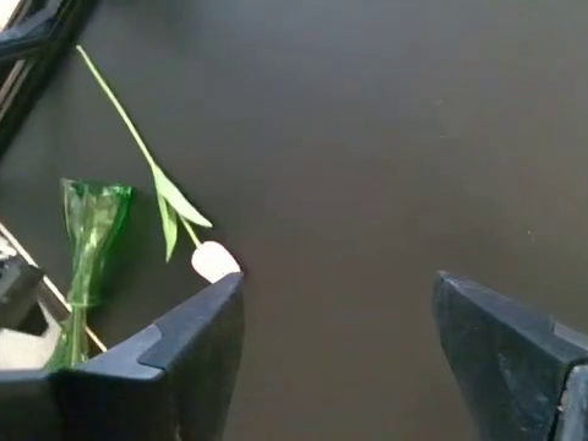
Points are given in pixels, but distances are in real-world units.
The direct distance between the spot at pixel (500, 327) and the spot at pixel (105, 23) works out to 53 cm.
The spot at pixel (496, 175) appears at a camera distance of 31 cm.
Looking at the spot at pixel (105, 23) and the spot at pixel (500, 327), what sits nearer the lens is the spot at pixel (500, 327).
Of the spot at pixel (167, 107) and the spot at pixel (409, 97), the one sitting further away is the spot at pixel (167, 107).
